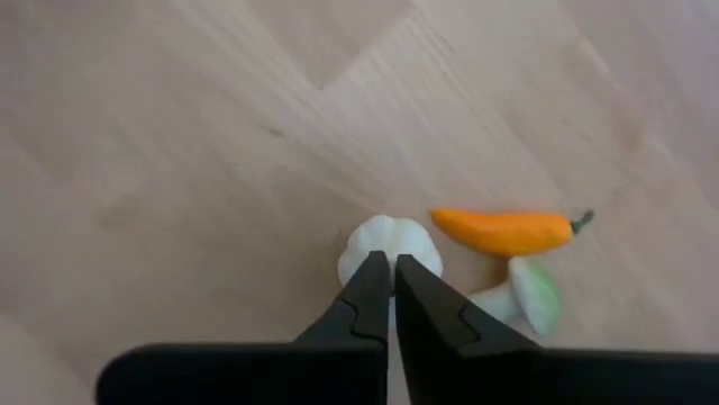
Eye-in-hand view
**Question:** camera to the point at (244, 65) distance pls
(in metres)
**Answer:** Estimated at 0.134 metres.

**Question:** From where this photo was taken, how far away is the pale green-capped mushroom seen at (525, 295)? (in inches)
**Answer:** About 5.2 inches.

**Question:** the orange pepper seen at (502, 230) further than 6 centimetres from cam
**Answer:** yes

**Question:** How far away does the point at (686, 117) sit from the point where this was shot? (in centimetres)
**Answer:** Its depth is about 15.2 centimetres.

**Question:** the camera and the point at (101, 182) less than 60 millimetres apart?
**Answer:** no

